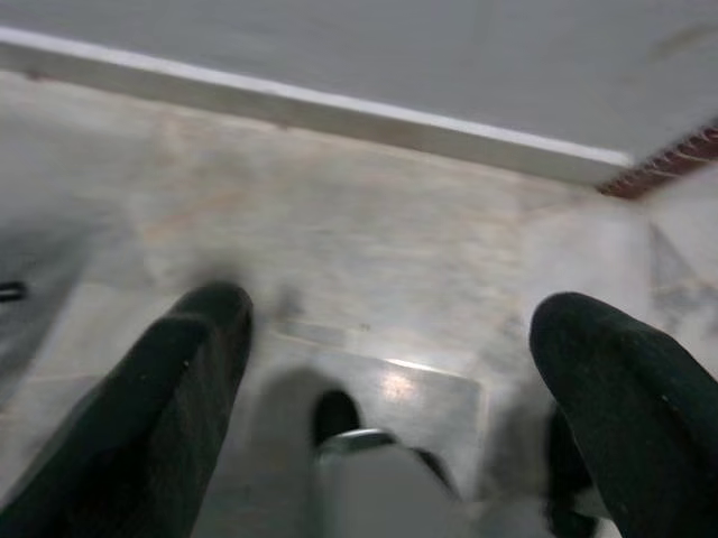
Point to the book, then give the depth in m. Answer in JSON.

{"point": null, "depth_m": null}

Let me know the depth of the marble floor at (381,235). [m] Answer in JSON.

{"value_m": 0.689}

